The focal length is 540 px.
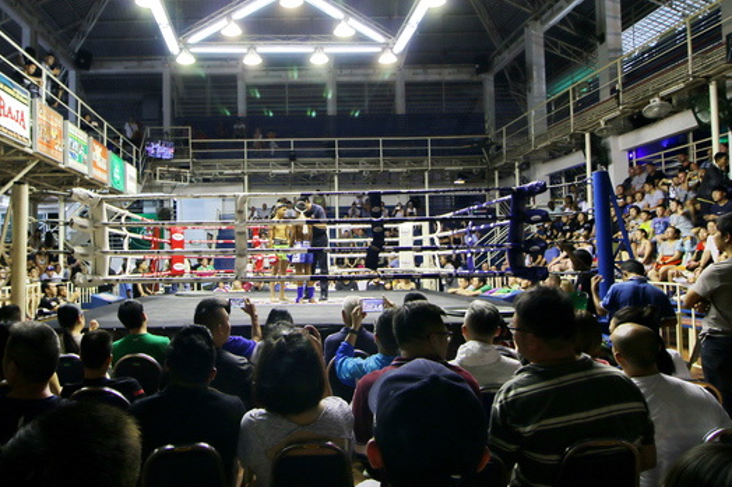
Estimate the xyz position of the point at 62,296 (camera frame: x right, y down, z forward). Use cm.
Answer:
(-516, 90, 918)

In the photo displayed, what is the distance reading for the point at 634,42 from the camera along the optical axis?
18.3 m

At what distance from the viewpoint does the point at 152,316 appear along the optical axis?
6222 millimetres

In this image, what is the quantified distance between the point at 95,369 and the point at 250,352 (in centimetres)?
119

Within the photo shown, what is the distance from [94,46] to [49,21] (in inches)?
126

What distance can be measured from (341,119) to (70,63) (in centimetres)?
960

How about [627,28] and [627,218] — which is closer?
[627,218]

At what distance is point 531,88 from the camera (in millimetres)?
17655

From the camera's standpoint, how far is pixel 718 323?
10.9 ft

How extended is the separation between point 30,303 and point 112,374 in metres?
5.61

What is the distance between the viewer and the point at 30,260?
1074 cm

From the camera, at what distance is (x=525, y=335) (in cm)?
204

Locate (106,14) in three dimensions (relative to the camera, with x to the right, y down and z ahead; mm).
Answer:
(-8891, -7871, 18303)

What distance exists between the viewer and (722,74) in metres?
9.87

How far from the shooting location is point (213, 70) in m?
20.7

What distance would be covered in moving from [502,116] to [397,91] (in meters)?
5.93

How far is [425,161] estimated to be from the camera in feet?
62.8

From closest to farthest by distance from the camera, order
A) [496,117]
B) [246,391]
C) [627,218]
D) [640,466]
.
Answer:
1. [640,466]
2. [246,391]
3. [627,218]
4. [496,117]

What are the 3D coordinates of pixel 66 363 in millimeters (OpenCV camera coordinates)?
(-2042, 817, 3691)

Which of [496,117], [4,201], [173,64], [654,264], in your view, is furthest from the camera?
[496,117]

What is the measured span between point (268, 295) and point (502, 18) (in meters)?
14.6

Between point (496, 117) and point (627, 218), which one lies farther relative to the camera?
point (496, 117)

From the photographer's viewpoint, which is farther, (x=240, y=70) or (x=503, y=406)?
(x=240, y=70)
